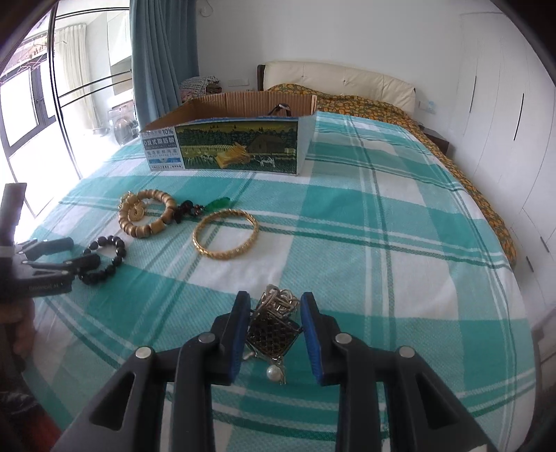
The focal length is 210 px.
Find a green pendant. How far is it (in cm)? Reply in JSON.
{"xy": [221, 203], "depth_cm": 24.4}
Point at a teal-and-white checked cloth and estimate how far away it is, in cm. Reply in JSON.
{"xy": [396, 253], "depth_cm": 19.1}
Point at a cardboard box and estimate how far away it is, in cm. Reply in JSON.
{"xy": [226, 130], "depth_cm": 25.8}
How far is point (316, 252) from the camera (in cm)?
19.5
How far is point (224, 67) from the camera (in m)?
1.863
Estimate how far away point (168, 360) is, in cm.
6.3
